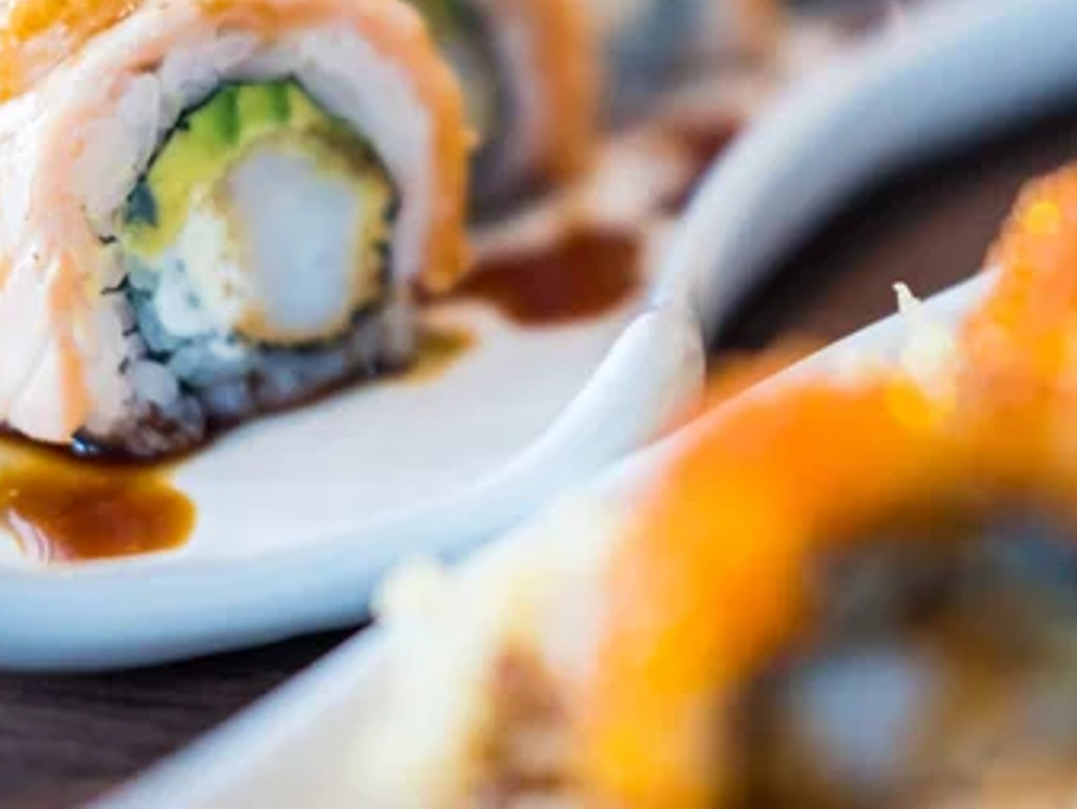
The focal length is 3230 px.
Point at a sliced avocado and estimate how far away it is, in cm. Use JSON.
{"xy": [228, 145], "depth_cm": 29.1}
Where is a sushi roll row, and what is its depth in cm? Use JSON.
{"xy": [464, 20], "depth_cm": 34.5}
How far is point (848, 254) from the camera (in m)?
0.327
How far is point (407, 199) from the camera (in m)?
0.304
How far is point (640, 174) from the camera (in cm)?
35.0
